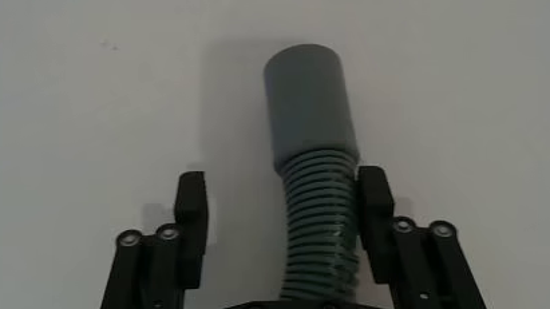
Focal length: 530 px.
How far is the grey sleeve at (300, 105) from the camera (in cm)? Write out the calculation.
Physical size ≈ 2.6 cm
Opposite edges: (268, 110), (347, 99)
Size in the image = √((347 - 268)² + (110 - 99)²) = 80 px
Depth = focal length · physical size / size in the image = 530 · 2.6 / 80 = 17.2 cm
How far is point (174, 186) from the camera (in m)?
0.173
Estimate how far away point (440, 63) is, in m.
0.186
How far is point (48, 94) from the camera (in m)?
0.190
